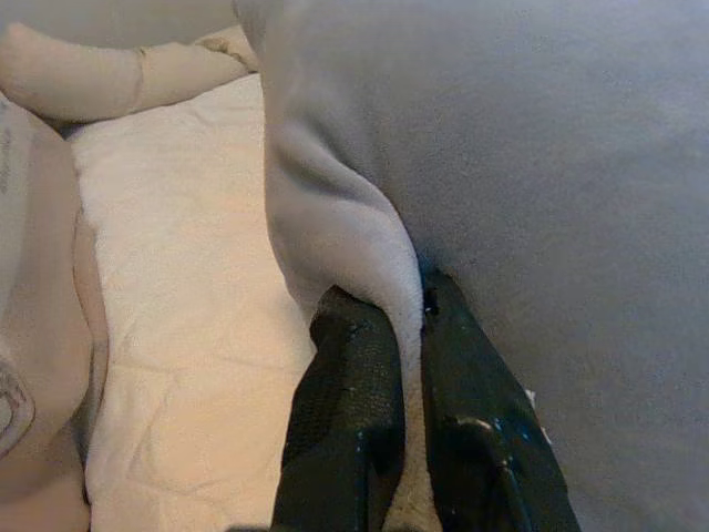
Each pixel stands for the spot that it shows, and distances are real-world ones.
The vector from the spot at x=485, y=177 to the spot at x=253, y=415 has a length of 33.6 centimeters.
Of the spot at x=33, y=319 and the spot at x=30, y=508, the more distant from the viewpoint is the spot at x=33, y=319.
The 3D distance between the spot at x=79, y=299 and the spot at x=608, y=41 comes to 55.9 centimeters.
The straight-line distance between the spot at x=224, y=409 and the spot at x=33, y=319 is 19.8 centimeters.
